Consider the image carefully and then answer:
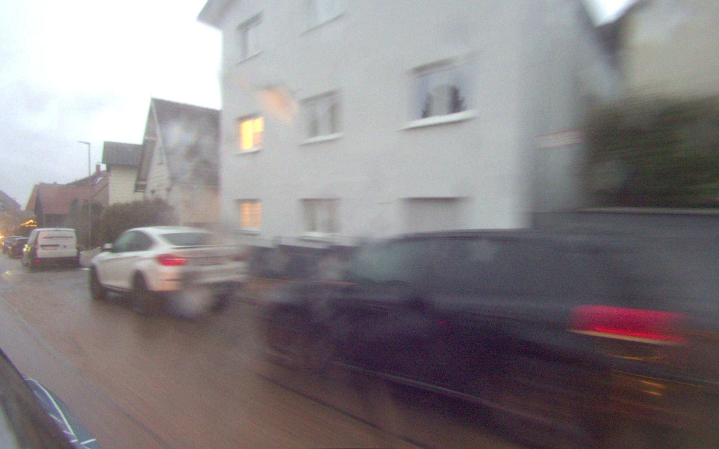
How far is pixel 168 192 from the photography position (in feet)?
63.9

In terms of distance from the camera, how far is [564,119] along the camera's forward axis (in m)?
5.16

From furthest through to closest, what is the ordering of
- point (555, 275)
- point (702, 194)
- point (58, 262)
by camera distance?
point (58, 262)
point (702, 194)
point (555, 275)

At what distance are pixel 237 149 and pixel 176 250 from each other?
6.66 meters

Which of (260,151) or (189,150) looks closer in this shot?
(260,151)

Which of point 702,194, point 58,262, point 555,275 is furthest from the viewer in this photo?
point 58,262

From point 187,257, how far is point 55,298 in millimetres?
5149

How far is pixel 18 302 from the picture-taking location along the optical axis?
8358 mm

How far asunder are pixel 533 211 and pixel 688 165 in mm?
2057

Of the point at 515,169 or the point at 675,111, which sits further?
the point at 515,169

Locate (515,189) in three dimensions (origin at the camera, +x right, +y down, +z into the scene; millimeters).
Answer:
(2759, -554, 6361)

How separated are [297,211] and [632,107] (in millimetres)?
7568

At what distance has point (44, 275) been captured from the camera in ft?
47.2

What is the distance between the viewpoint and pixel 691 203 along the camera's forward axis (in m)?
4.89

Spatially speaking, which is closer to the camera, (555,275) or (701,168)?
(555,275)

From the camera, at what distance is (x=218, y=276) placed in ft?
22.6

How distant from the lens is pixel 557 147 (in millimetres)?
5173

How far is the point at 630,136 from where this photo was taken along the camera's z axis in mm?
4809

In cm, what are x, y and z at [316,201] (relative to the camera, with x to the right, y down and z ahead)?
(-99, -57, 991)

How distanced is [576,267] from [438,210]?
5144 mm

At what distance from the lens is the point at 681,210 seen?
454cm

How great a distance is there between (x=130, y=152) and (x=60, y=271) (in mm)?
18369

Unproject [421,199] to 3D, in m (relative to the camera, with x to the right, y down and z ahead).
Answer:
(1.40, -0.48, 7.80)
